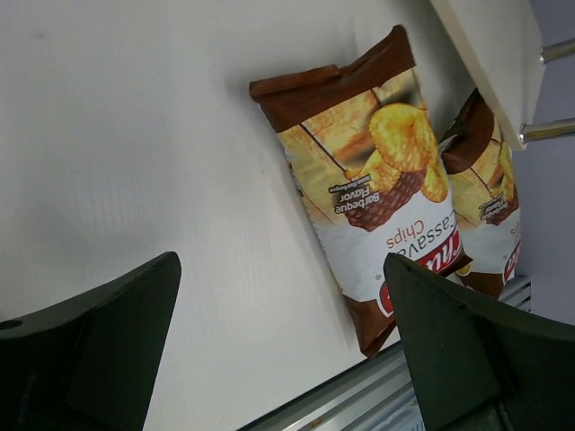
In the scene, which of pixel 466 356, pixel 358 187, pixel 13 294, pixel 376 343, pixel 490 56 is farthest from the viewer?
pixel 490 56

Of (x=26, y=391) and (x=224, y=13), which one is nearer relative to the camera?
(x=26, y=391)

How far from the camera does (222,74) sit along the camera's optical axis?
0.904 ft

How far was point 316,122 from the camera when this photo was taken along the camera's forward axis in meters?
0.267

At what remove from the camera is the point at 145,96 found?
0.240m

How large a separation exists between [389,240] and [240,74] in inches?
7.41

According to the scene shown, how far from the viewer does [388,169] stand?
28.9 centimetres

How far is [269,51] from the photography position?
0.304 m

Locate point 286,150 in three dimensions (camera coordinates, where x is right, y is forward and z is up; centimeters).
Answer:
(-0.2, 29.0, 5.7)

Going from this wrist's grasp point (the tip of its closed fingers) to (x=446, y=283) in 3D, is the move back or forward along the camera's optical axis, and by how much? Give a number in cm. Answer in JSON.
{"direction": "back", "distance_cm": 4.0}

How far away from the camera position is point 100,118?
223 millimetres

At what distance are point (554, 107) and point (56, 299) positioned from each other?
824 mm

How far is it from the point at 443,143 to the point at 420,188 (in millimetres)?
126

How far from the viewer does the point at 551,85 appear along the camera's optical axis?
2.147 ft

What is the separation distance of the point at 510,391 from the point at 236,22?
0.990 feet

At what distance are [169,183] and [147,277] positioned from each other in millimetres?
148

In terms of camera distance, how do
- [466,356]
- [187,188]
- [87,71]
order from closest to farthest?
[466,356] → [87,71] → [187,188]

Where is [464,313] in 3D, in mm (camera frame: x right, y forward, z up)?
(43, 86, -23)

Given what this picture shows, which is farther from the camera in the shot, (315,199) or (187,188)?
(315,199)

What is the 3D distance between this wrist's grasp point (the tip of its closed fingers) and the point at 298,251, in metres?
0.180

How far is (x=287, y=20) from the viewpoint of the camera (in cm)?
31.5

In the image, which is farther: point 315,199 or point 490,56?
point 490,56

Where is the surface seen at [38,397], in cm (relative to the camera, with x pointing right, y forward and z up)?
(-4.7, 6.5, -3.4)

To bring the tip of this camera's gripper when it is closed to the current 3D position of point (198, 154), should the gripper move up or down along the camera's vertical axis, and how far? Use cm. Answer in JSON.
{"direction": "up", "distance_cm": 6.8}

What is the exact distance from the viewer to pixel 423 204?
0.312 metres

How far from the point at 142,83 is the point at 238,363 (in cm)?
22.7

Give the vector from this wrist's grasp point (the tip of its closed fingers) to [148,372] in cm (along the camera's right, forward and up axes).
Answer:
(-4.5, -3.3, -3.2)
